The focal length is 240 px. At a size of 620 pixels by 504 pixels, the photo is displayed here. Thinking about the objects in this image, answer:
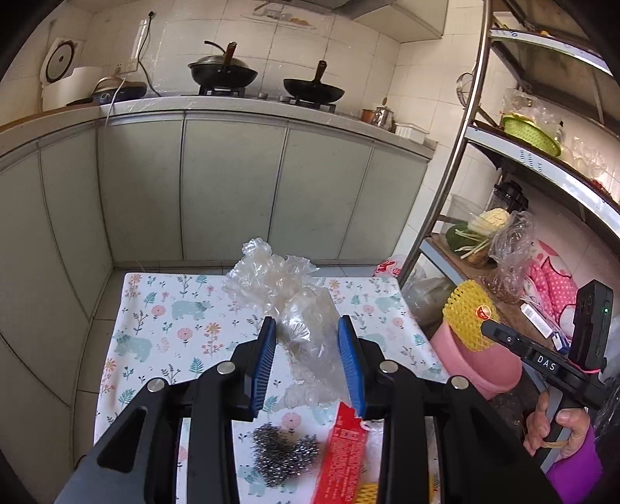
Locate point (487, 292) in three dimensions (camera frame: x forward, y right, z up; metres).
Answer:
(0.504, 0.479, -0.076)

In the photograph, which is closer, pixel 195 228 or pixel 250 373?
pixel 250 373

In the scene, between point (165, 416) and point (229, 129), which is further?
point (229, 129)

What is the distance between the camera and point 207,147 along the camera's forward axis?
29.91 inches

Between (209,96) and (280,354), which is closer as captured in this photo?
(280,354)

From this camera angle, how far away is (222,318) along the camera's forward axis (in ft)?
1.086

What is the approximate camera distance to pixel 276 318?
129mm

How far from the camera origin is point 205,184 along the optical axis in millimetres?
844

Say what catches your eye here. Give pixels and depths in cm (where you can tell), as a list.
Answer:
- red wrapper [343,458]: 18.4 cm
- metal shelf rack [446,186]: 61.2 cm
- steel wool scourer [283,459]: 16.7 cm
- crumpled clear plastic bag [279,287]
- floral table [167,333]: 28.2 cm
- pink bin [481,368]

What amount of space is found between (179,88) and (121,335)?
1398 mm

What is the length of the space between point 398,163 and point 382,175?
4.26 inches

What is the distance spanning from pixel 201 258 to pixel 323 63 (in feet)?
3.227

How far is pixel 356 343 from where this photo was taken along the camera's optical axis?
0.091 m

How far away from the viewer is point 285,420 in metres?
0.234

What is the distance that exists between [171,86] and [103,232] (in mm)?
907

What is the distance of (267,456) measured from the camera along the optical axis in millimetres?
164

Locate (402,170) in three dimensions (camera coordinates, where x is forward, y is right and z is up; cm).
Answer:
(107.3, 47.4, 47.1)

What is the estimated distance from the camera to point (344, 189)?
105.4cm
